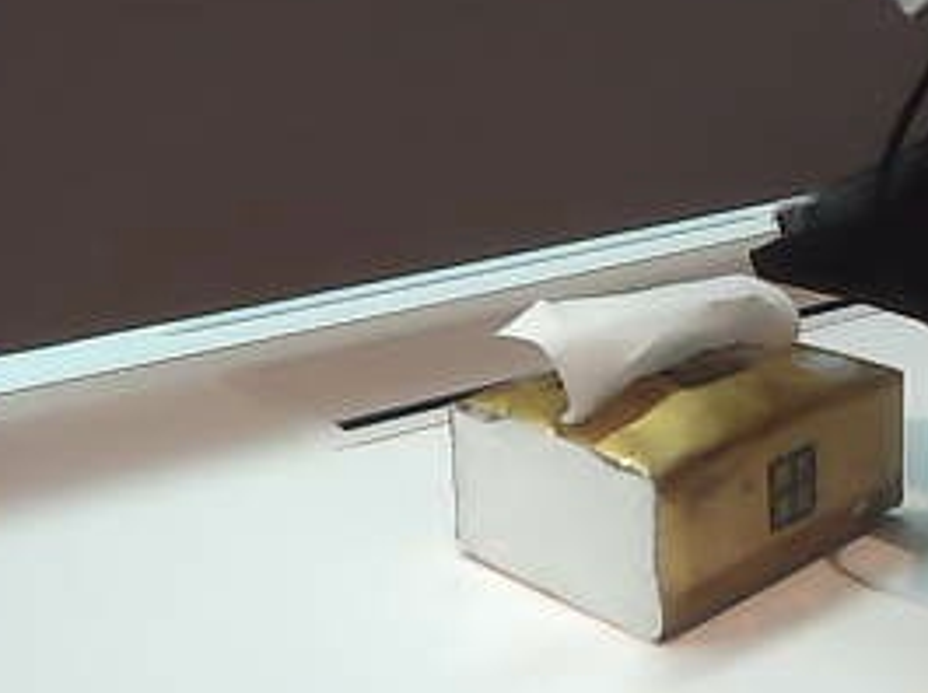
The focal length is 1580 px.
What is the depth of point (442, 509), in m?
0.610
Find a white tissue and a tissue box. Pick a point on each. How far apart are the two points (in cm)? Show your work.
White tissue: pixel (600, 341), depth ≈ 51.6 cm
Tissue box: pixel (733, 467), depth ≈ 51.4 cm
Difference in the image plane ≈ 5.9 cm
Depth difference = 51.6 − 51.4 = 0.2 cm
Total distance = √(difference in the image plane² + depth difference²) = √(5.9² + 0.2²) = 5.9 cm
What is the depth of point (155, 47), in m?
0.709
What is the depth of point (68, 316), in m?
0.727
